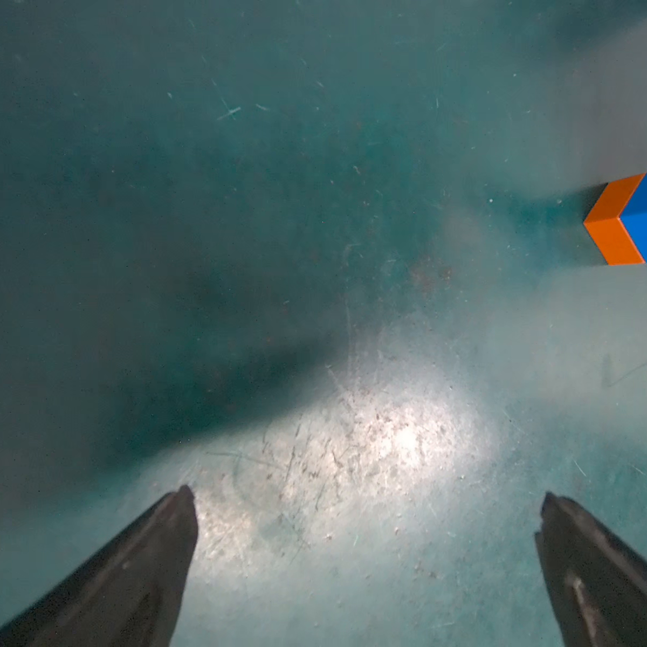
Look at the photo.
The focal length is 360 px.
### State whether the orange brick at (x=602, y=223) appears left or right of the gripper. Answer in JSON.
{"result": "right"}

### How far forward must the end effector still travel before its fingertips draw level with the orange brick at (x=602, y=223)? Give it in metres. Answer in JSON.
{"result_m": 0.119}

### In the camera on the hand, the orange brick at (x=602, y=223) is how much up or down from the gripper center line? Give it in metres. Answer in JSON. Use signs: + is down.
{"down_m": -0.044}

